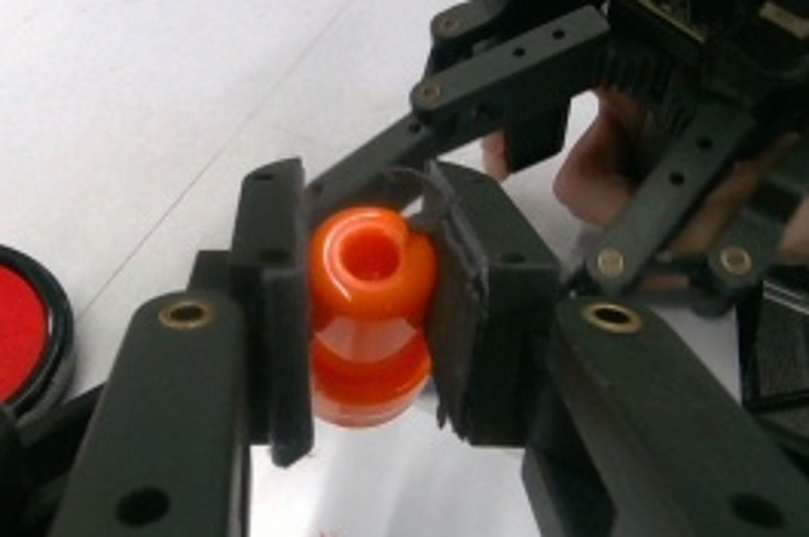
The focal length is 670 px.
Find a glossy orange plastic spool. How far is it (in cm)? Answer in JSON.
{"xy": [367, 257], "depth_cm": 10.4}
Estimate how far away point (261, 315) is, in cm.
8.2
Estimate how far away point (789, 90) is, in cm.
13.7
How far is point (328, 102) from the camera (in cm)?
28.2
